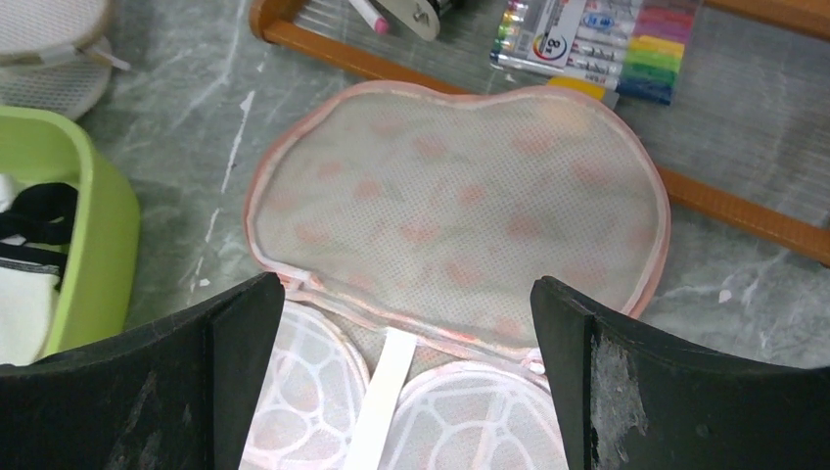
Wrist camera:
In 3D, how far are the fingertips from the laundry bag at x=434, y=198? Answer in millimeters. No need to be exact. Leave out the unit.

174

